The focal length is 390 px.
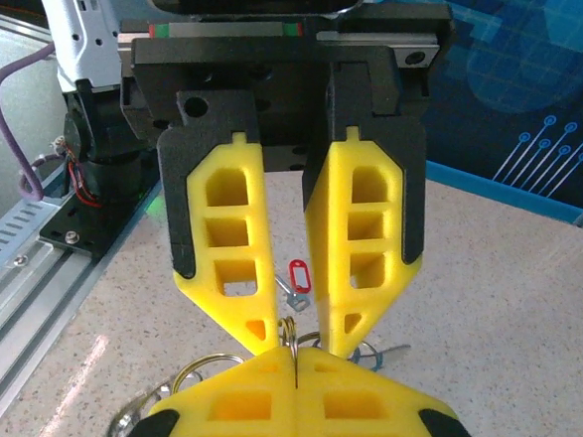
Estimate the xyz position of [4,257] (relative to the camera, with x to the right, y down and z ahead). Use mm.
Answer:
(-287, 39, 384)

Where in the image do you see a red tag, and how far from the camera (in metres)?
[299,278], 0.451 metres

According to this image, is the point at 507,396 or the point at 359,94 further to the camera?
the point at 507,396

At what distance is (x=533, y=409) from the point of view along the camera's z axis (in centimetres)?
40.3

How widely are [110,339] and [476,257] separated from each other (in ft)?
1.561

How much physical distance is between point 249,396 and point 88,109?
36.3 centimetres

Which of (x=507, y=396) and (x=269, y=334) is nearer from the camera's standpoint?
(x=269, y=334)

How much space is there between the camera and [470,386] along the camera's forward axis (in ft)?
1.327

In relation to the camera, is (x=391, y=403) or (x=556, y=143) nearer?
(x=391, y=403)

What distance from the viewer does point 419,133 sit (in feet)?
0.350

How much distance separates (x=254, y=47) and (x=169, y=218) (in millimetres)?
51

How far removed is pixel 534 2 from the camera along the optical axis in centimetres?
53.7

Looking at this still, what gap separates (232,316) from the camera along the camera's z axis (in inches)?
3.99

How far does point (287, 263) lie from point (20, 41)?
62.1 centimetres

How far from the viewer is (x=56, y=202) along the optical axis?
1.470 ft

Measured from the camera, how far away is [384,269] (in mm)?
107

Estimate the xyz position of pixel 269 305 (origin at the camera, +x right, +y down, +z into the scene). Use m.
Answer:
(-0.006, 0.023, 0.102)

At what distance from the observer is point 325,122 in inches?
4.35
